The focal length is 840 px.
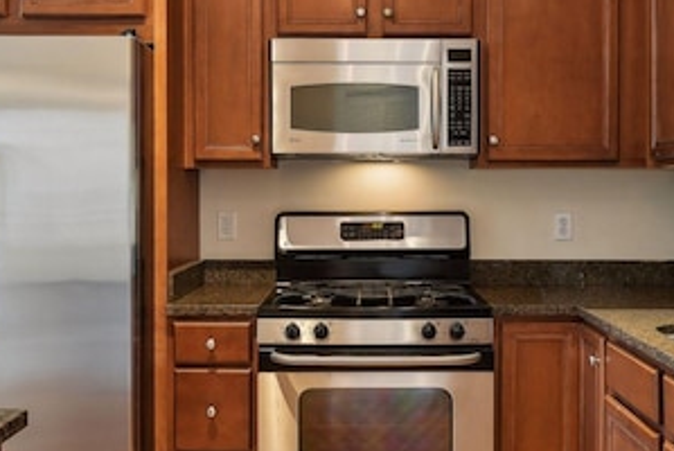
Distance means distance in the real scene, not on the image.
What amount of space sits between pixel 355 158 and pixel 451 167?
395mm

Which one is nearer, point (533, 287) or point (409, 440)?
point (409, 440)

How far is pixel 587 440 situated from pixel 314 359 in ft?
3.03

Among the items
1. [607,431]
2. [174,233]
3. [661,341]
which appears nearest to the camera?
[661,341]

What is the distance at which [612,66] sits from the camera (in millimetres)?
2995

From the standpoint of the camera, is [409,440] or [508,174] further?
[508,174]

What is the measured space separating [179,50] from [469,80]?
1.04m

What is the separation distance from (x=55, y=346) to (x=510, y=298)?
60.3 inches

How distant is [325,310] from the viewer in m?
2.74

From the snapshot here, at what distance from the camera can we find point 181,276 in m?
2.99

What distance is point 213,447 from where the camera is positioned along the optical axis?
280 cm

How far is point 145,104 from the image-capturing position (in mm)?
2775

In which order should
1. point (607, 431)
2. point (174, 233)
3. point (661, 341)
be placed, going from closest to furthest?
1. point (661, 341)
2. point (607, 431)
3. point (174, 233)

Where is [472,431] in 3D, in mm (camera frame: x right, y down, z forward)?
(444, 675, 2736)

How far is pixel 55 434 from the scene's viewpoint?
2.65 meters

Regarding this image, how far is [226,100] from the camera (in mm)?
3038

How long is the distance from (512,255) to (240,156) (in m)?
1.16

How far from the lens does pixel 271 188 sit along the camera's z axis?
11.0 ft

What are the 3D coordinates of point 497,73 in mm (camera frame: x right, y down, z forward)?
(582, -551, 3015)

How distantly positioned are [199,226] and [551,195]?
4.65 ft

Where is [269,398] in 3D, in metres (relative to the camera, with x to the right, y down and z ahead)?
(-0.22, 0.56, 2.75)

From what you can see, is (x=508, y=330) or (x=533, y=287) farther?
(x=533, y=287)

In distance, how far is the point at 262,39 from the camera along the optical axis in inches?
119
